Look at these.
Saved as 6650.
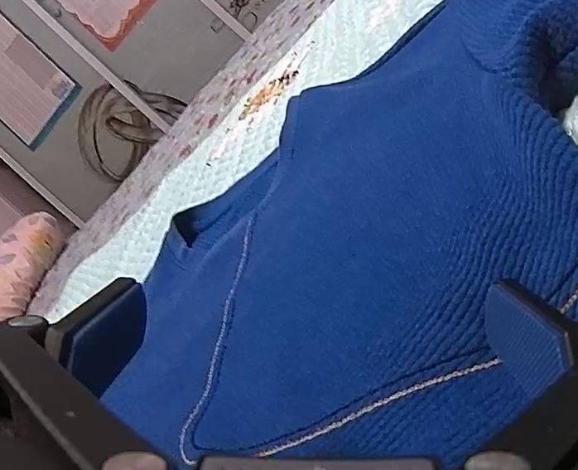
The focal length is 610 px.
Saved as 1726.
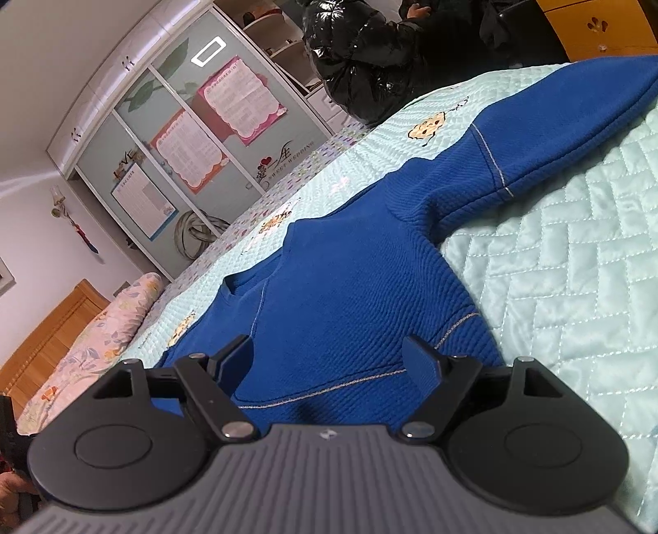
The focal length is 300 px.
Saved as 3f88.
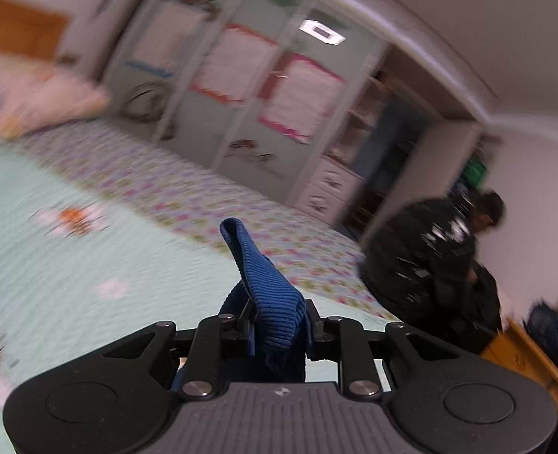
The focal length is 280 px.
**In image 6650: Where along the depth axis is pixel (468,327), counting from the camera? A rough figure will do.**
around 6 inches

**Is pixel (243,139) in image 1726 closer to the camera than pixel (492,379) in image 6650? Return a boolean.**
false

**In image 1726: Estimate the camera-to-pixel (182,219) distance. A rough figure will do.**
around 100 inches

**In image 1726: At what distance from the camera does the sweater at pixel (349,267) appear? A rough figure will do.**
around 10 inches

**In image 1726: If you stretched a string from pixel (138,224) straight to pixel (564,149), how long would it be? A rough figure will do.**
around 122 inches

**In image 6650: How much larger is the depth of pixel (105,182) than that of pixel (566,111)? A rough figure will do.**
around 107 inches

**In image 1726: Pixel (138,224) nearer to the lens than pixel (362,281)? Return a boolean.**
false

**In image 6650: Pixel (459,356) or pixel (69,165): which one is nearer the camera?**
pixel (459,356)

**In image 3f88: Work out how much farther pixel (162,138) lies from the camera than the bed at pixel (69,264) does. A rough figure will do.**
around 72 inches

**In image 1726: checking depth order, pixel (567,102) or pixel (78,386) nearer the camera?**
pixel (567,102)

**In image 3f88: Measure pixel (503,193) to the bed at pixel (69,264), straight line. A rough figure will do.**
around 106 inches

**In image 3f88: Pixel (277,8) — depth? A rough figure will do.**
around 73 inches

